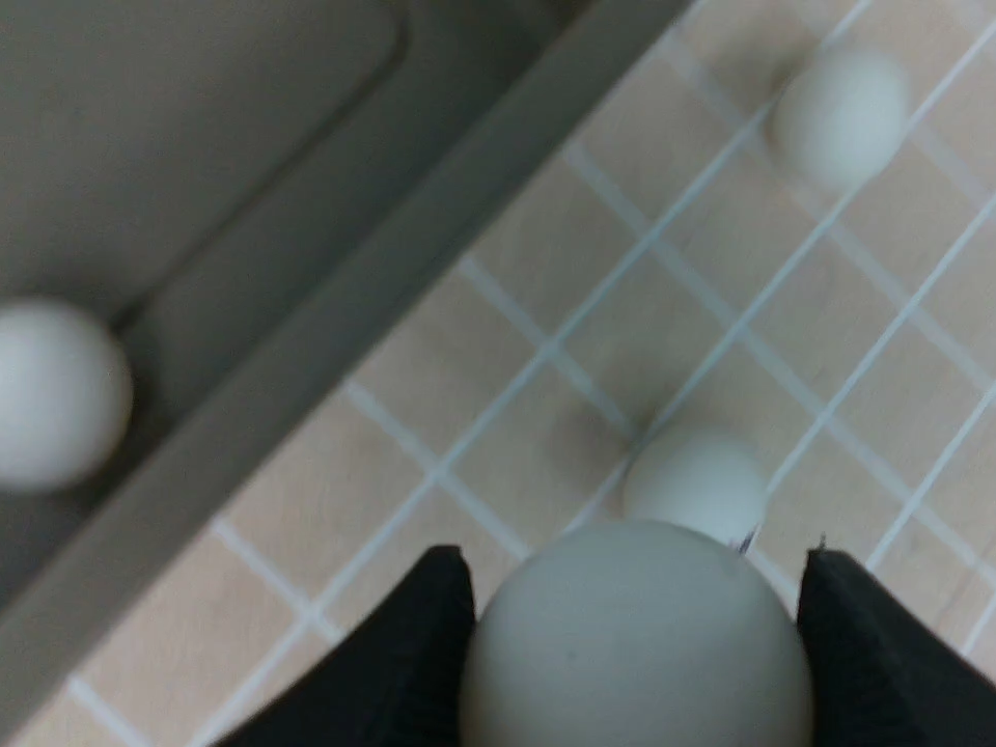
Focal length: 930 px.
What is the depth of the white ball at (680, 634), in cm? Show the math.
True span ≈ 3.5 cm
Endpoints: (474, 634), (798, 634)
Span in the image = 798 - 474 = 324 px
Distance from the camera = focal length × true span / span in the image = 930 × 3.5 / 324 = 10.0 cm
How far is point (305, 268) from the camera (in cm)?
26.5
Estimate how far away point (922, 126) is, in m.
0.327
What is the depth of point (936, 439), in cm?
30.8
